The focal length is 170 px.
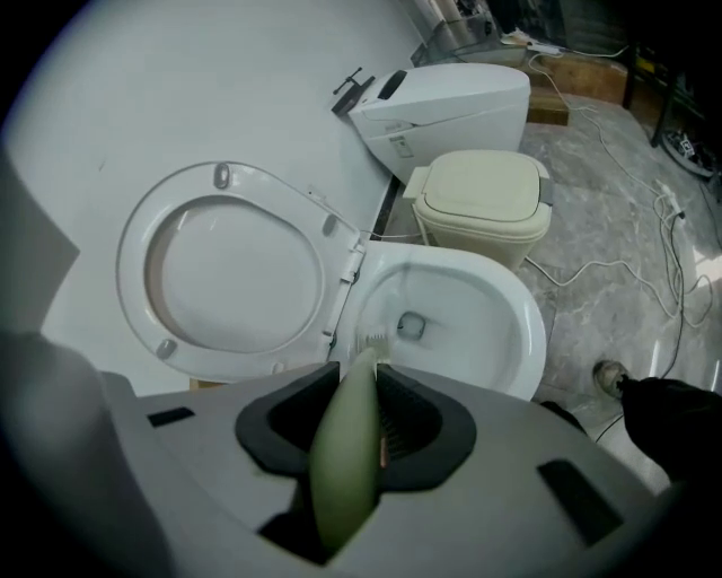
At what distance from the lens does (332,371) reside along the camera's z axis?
0.322 feet

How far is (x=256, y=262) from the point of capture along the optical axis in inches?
9.86

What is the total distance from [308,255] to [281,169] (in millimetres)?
359

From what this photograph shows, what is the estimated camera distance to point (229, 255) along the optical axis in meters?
0.221

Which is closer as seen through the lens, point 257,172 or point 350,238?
point 257,172

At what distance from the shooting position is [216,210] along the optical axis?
193 millimetres

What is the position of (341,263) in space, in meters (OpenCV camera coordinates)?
(-0.042, -0.045, 0.358)

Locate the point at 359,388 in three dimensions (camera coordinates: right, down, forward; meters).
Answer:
(-0.001, 0.067, 0.099)

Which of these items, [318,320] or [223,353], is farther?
[318,320]

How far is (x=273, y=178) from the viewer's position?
228mm

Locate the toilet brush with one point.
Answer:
(344,475)

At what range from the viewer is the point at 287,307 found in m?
0.300

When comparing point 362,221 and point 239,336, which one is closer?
point 239,336

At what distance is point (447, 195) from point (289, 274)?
34.5cm

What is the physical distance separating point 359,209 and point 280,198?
0.530 metres

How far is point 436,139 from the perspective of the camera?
0.436 m

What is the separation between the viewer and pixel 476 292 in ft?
0.959

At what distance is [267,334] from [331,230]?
22.7 centimetres
